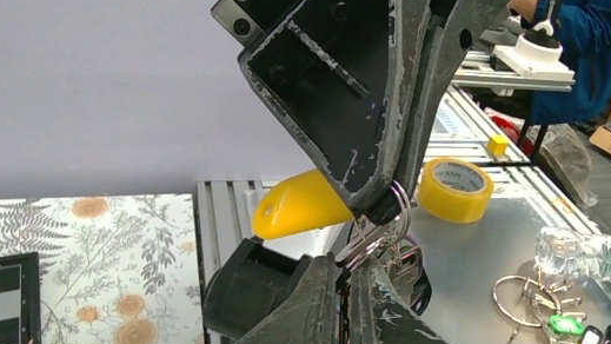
fingertip-to-yellow-tagged key at (301, 206) lateral offset (centimetres; positive means right): -1.5
the yellow-tagged key at (301, 206) depth along approach from fingertips (centimetres): 1.9
